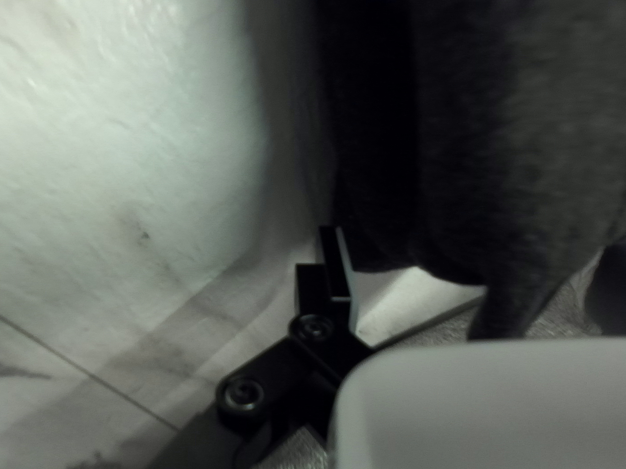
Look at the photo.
<question>Guess how far the point at (349, 203) is from the lens. A rough figure will do.</question>
<answer>Roughly 160 mm from the viewpoint.</answer>
<question>If I drew a straight line from the point at (142, 247) to the point at (431, 334), how long would it be? A rough figure will do.</question>
<answer>Roughly 179 mm in a straight line.</answer>
<question>Quick one: the point at (189, 207) nearer the lens than the point at (168, 412)? Write 1 for yes and 0 for no.</question>
<answer>1</answer>
<question>Distance from the point at (584, 62) to the point at (189, 207)? A rough figure will do.</question>
<answer>approx 98 mm</answer>
